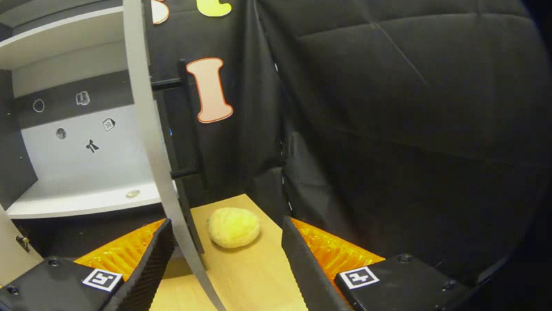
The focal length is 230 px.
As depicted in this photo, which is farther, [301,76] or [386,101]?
[301,76]

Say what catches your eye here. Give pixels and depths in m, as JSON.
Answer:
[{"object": "wood floor", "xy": [253, 298], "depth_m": 0.494}]

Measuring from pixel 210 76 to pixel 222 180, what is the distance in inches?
21.80

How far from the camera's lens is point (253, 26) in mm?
885

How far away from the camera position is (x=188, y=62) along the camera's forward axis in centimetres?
79.8

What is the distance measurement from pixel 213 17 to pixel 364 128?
83.7 cm

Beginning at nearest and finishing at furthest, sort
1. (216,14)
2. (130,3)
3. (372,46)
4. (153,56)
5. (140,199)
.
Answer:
(130,3), (140,199), (372,46), (153,56), (216,14)

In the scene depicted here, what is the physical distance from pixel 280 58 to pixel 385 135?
581 millimetres

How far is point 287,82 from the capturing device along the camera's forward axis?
0.92 meters

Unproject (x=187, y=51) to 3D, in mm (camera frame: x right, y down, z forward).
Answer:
(-357, -494, 785)

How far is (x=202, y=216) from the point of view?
0.89 m

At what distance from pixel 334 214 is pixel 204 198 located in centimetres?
62.0

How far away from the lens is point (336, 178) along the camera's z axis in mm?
904

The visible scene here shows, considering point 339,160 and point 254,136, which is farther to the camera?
point 254,136

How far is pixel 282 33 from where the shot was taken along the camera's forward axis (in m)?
0.81

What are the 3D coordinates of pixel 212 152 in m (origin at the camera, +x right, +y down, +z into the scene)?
(-0.283, -0.013, 0.970)

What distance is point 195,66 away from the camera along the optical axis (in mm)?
816

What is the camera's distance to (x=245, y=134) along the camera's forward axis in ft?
3.40
